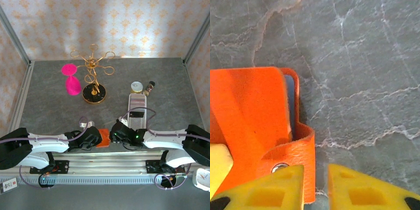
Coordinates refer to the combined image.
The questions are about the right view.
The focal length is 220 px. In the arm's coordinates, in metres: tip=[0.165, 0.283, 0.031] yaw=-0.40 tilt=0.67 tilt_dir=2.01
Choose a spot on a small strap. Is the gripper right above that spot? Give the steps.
Small strap: at (295, 153)
Going straight down, the gripper lands at: (335, 162)
Gap right in the image ≈ -0.013 m
Gap up in the image ≈ 0.007 m
Image right, in the arm's axes = (cos(yaw), sin(yaw)) = (cos(-0.40), sin(-0.40)) = (0.921, -0.389)
Image up, in the arm's axes = (-sin(yaw), cos(yaw)) = (0.389, 0.921)
Move = gap right · image right + gap up · image up = -0.013 · (0.921, -0.389) + 0.007 · (0.389, 0.921) = (-0.009, 0.012) m
New position = tip + move = (0.165, 0.283) + (-0.009, 0.012) = (0.156, 0.295) m
Distance to move = √((-0.009)² + 0.012²) = 0.015 m
Lined up (within 0.02 m)? 0.015 < 0.02, so yes
